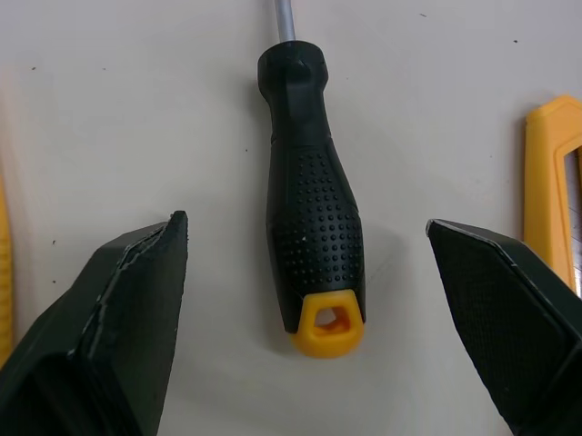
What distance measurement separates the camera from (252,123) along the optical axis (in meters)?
0.12

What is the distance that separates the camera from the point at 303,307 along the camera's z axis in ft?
0.30

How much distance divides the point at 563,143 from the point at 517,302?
90mm

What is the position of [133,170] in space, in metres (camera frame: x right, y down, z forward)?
(-0.050, -0.015, 0.112)

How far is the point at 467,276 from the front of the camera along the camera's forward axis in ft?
0.26

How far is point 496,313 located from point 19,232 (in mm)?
128

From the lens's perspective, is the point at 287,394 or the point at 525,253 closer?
the point at 525,253

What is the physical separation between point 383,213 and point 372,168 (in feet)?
0.05

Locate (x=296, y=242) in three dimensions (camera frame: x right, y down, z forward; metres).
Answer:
(0.001, 0.007, 0.095)

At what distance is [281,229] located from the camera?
97mm

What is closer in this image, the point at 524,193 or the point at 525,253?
the point at 525,253

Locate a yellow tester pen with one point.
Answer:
(5, 273)

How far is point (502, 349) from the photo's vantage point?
0.07 meters

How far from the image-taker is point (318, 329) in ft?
0.31

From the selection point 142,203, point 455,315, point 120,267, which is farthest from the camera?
point 142,203

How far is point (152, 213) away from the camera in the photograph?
109 mm

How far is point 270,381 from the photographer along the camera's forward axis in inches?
3.92

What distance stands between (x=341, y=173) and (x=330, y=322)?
42 mm
